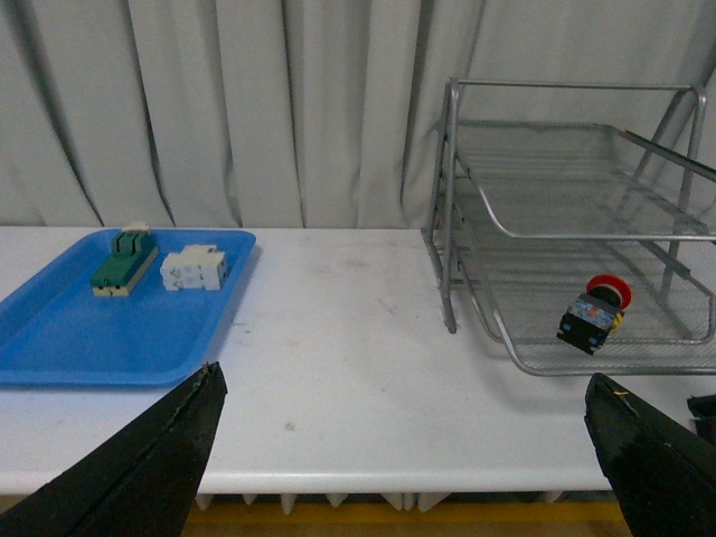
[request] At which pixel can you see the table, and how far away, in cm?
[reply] (x=336, y=336), 53.0cm
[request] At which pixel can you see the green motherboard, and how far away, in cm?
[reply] I can't tell, because I don't see any green motherboard.
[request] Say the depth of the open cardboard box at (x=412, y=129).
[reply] I don't see the open cardboard box anywhere in the frame.
